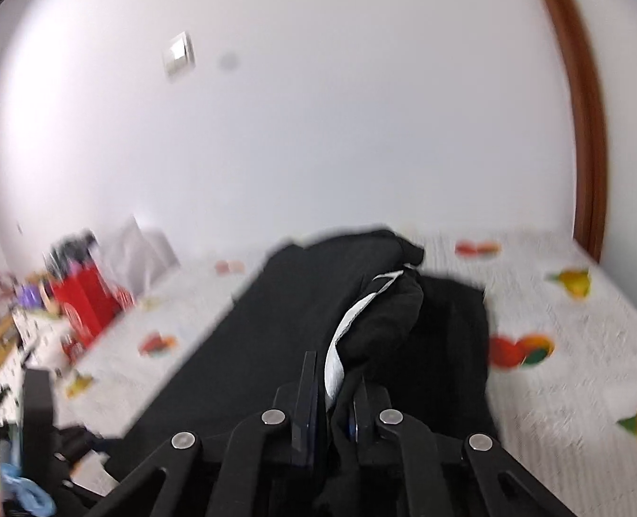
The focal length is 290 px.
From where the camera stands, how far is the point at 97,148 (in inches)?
28.07

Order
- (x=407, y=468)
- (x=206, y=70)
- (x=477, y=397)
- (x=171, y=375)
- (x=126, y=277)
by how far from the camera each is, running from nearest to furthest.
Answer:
1. (x=407, y=468)
2. (x=477, y=397)
3. (x=171, y=375)
4. (x=206, y=70)
5. (x=126, y=277)

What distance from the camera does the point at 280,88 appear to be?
50.6cm

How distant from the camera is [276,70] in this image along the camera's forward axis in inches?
19.32

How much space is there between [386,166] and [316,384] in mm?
493

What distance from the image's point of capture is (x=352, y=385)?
0.088 metres

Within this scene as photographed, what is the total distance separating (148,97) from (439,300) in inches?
31.47

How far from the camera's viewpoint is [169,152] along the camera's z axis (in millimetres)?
641

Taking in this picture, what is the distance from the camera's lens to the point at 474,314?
27.0 centimetres

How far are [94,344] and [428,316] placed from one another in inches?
23.26

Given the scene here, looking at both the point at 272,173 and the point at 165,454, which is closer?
the point at 165,454

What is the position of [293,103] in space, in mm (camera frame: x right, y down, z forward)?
(-50, -301, 513)

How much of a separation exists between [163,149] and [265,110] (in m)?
0.310

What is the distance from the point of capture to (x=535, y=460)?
131mm

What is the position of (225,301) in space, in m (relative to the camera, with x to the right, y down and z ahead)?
(-0.155, 0.070, 0.471)

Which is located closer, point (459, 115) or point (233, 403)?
point (233, 403)

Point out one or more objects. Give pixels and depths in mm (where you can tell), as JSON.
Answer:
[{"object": "black garment", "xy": [279, 323]}, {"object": "white inner label", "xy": [334, 373]}, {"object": "red box", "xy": [85, 304], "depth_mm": 698}]

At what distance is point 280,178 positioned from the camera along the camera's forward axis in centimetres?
58.7
